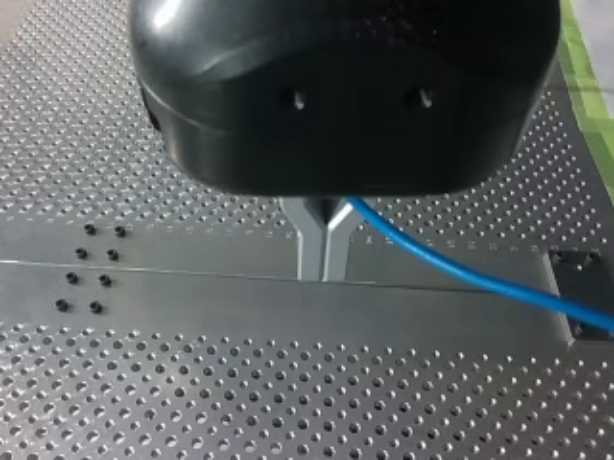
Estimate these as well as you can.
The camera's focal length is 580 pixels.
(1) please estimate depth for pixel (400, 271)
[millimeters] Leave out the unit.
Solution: 556
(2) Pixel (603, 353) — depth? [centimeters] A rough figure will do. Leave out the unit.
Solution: 51
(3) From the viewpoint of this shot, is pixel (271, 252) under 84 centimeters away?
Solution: yes
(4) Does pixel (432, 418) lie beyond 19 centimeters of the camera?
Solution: yes
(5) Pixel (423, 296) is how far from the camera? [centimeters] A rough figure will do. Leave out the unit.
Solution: 54
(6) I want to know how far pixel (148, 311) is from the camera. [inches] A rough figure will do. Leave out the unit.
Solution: 20
